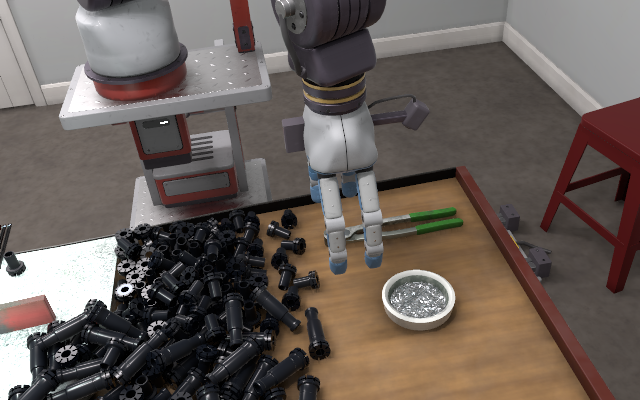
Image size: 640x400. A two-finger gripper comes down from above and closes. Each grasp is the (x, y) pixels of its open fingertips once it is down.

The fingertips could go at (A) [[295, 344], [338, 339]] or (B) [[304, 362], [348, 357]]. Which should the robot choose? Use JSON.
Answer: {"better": "A", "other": "blocked"}

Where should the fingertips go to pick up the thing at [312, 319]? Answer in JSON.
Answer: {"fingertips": [[291, 347], [342, 334]]}

